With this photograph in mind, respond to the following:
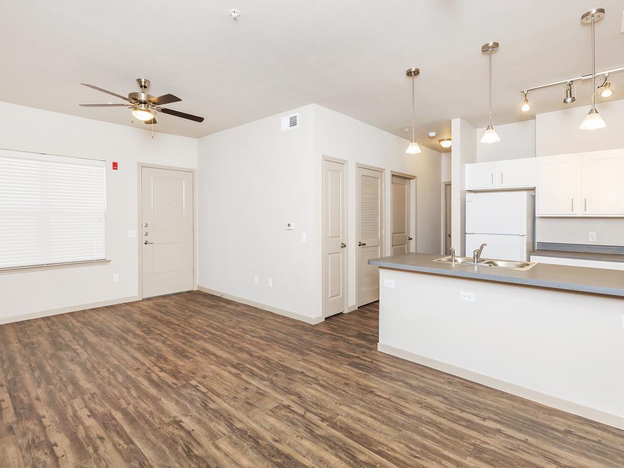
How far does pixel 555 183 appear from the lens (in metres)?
4.36

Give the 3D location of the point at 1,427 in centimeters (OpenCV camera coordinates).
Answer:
(-211, 132, 217)

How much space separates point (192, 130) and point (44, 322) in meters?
3.61

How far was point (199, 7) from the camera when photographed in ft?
7.71

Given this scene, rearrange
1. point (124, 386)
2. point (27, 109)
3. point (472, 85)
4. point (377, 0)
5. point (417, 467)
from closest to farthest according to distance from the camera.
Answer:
point (417, 467), point (377, 0), point (124, 386), point (472, 85), point (27, 109)

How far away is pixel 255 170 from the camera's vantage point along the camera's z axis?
16.9 feet

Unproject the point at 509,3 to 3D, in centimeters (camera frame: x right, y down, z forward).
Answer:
(141, -165, 236)

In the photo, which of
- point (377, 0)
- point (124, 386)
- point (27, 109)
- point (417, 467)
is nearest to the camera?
point (417, 467)

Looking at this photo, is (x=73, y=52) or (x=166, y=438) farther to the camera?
(x=73, y=52)

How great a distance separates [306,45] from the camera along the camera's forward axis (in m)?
2.88

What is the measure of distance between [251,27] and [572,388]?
3664mm

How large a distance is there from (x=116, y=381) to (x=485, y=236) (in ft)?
15.4

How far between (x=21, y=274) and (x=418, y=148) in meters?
5.50

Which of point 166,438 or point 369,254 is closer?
point 166,438

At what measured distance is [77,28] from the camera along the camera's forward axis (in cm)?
257

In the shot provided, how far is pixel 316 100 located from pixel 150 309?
397 cm

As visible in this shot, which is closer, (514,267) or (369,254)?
(514,267)

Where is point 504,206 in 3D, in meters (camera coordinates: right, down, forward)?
(2.60, -0.37, 4.47)

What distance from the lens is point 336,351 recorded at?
3478mm

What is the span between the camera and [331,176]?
4633mm

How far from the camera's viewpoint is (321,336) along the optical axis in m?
3.93

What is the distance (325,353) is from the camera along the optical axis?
3428mm

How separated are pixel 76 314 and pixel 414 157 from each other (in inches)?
248
